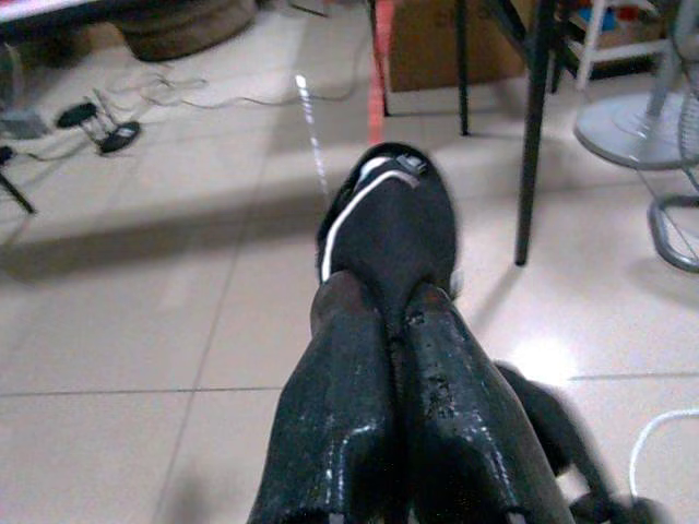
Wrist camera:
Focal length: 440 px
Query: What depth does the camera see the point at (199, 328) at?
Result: About 101.6 centimetres
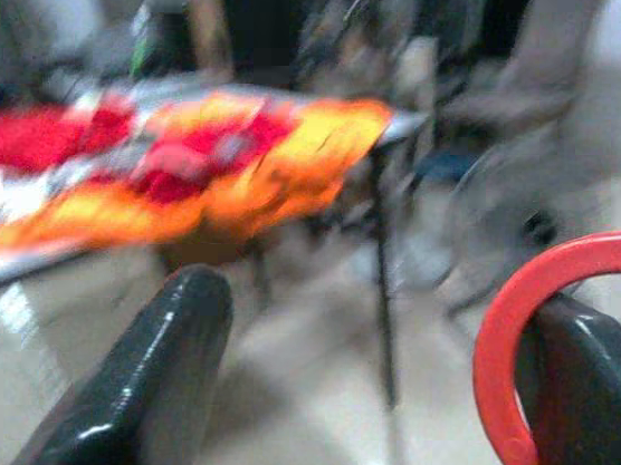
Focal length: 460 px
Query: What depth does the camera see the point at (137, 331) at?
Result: About 7.4 centimetres
